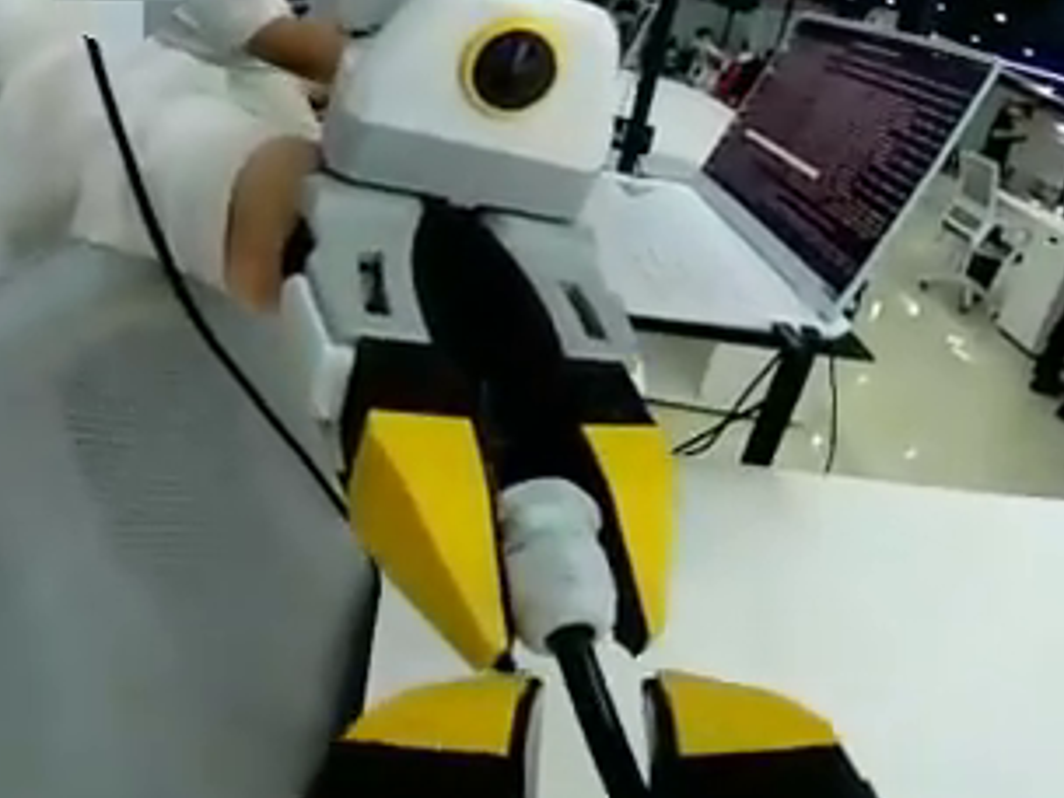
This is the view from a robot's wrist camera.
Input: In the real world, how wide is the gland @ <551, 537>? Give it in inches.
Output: 0.7 in
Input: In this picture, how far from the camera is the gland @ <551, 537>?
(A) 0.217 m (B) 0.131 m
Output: B
